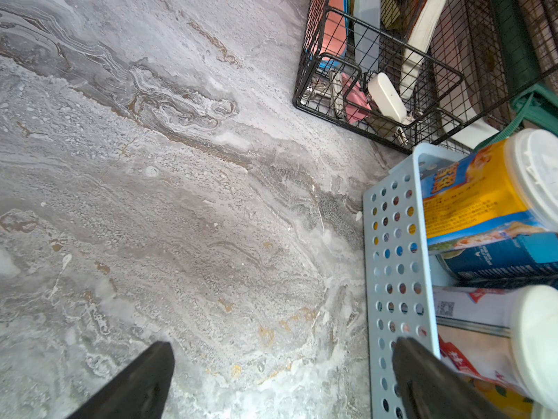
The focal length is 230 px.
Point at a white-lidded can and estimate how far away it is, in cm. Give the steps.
Pixel: (513, 336)
Opposite edges: (494, 382), (533, 285)
Apparent span = sqrt((533 - 494)^2 + (382 - 285)^2) = 105 px
True span: about 6.1 cm
Distance = focal length * true span / apparent span = 230 * 6.1 / 105 = 13.4 cm
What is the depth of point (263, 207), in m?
0.232
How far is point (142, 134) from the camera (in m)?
0.211
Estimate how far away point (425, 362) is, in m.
0.076
